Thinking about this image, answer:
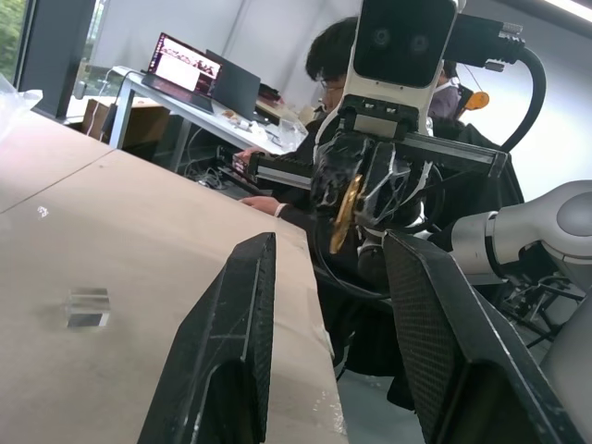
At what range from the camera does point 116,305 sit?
33.6cm

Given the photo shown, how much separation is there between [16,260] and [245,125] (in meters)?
1.25

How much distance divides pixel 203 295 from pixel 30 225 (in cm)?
39.9

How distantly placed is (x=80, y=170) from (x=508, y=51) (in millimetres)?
543

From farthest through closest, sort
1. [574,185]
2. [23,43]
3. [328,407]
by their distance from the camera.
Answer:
[23,43]
[328,407]
[574,185]

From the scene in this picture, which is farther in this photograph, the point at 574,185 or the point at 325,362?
the point at 325,362

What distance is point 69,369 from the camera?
26.2 centimetres

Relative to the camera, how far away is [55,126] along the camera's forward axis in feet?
2.06

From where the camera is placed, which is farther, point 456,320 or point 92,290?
point 92,290

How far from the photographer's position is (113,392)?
0.860ft

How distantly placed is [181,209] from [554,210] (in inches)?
18.57

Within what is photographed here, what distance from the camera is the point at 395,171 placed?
0.475 feet

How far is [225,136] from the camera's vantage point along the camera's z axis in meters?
1.34

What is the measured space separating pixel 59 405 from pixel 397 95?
0.28 m

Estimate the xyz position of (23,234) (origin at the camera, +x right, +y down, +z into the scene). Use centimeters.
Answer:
(-26.2, 1.2, 36.4)

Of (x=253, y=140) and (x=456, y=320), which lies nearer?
(x=456, y=320)

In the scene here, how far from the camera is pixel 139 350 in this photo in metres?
0.30

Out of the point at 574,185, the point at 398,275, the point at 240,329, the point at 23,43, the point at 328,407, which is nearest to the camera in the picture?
the point at 240,329

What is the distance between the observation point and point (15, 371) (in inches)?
9.63

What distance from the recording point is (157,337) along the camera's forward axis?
1.069 feet

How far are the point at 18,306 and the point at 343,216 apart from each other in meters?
0.29

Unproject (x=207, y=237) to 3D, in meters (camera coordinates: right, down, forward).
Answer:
(-0.115, 0.022, 0.528)

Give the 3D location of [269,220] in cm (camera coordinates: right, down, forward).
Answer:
(-3.5, -0.3, 69.9)
